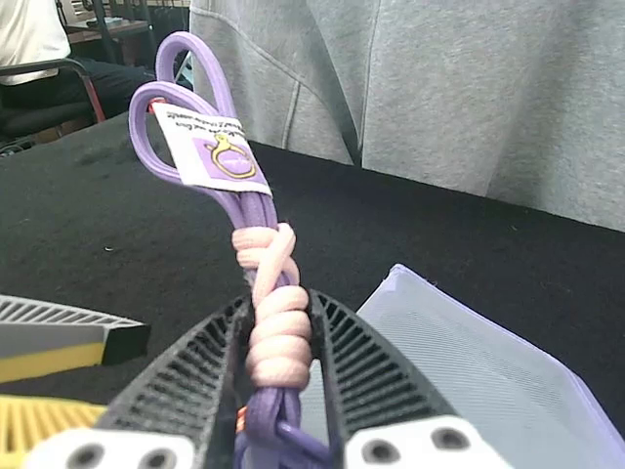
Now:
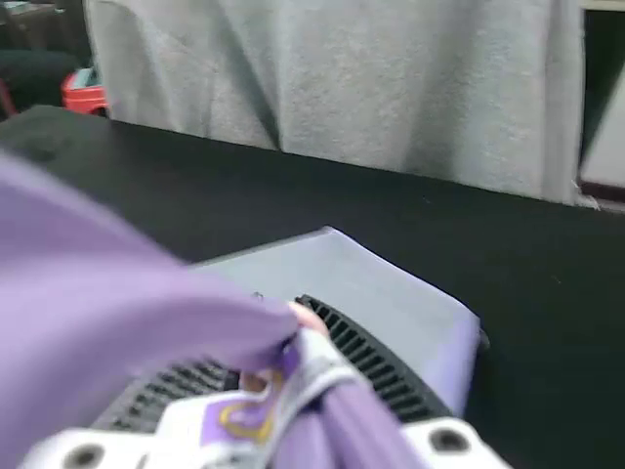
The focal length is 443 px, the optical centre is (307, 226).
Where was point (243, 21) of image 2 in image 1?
[336, 38]
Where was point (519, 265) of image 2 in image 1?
[616, 305]
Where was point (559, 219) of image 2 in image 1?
out of view
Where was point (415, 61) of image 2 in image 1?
[511, 83]
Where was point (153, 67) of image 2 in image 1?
[244, 79]
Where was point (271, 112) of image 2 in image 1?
[355, 128]
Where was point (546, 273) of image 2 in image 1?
out of view
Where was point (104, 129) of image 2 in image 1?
hidden
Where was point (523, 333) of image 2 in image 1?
[620, 379]
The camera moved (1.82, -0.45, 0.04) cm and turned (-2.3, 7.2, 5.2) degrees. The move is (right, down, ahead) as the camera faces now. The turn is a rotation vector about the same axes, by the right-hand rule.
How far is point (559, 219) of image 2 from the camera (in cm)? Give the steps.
Same point in image 1: out of view, so can't triangulate
Depth by eye ≈ 35.2 cm
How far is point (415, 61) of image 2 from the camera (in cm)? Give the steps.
Same point in image 1: (511, 83)
Lens distortion: small
Corrected for the turn = (511, 83) rotated by (2.3, -7.2, -5.2) degrees = (435, 55)
Shift in x = 435 - 415 = 20 px
Pixels from centre = 435 - 307 = 128 px
Depth = (focal length · move right - pixels from centre · move ahead) / shift = (443 · 1.82 - 128 · 0.04) / 20 = (806.26 - 5.12) / 20 = 801.14 / 20 = 40.1 cm
